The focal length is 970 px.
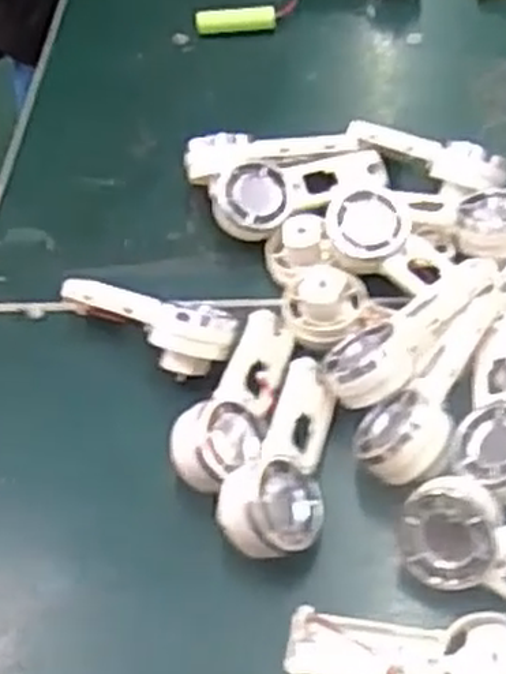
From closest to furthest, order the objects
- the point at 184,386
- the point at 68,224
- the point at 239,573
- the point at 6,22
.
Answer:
1. the point at 239,573
2. the point at 184,386
3. the point at 68,224
4. the point at 6,22

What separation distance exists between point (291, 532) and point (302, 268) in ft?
0.478

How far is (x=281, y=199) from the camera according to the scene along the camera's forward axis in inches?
19.46

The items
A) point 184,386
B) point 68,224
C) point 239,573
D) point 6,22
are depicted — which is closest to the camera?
point 239,573

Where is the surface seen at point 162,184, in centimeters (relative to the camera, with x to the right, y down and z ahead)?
(-5.1, -8.6, 54.7)

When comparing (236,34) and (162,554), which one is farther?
(236,34)

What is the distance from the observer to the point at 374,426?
1.375ft

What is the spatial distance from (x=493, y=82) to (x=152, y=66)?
0.214 metres

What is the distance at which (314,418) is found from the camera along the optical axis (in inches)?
17.11

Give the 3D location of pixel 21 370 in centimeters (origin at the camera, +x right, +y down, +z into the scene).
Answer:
(-11.5, 1.6, 49.0)

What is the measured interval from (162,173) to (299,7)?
17.8 cm

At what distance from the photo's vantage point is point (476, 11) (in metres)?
0.616

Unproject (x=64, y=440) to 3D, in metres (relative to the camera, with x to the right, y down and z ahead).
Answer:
(-0.088, 0.048, 0.464)

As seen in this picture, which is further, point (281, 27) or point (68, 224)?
point (281, 27)

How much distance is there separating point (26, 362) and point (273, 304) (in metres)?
0.127

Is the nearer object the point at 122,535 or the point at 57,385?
the point at 122,535

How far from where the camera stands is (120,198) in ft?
1.786

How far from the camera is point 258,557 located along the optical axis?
401 mm

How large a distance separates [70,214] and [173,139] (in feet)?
0.245

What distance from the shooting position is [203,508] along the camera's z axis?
0.420m

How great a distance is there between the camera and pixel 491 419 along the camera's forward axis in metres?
0.407

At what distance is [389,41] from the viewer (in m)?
0.612

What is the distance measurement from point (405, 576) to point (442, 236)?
170mm
